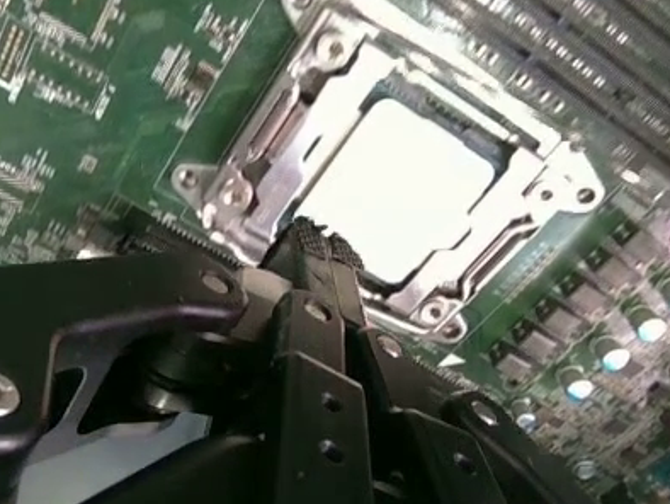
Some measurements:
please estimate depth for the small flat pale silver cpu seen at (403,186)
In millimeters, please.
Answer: 182 mm
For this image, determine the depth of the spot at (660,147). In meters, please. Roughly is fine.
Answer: 0.18 m
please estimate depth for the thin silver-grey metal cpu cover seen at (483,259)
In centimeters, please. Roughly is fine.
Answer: 20 cm
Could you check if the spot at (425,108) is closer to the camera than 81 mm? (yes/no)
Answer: no
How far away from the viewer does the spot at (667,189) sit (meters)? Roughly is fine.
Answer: 0.19 m
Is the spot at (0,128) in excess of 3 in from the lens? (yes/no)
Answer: yes
